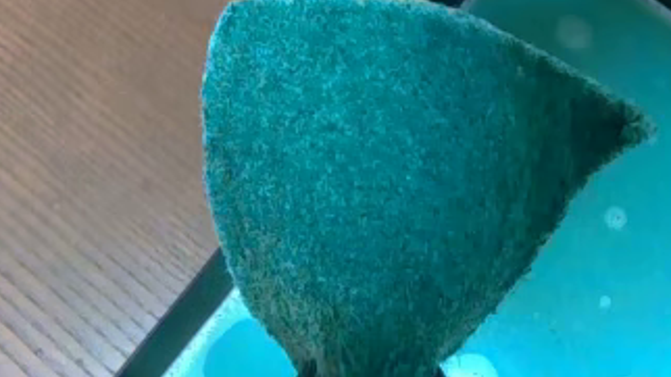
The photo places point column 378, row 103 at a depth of 9 centimetres.
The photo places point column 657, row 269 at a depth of 25 centimetres.
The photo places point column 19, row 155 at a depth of 27 centimetres.
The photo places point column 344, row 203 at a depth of 9 centimetres.
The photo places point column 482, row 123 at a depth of 9 centimetres.
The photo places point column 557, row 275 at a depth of 25 centimetres.
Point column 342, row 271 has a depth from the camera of 8 centimetres.
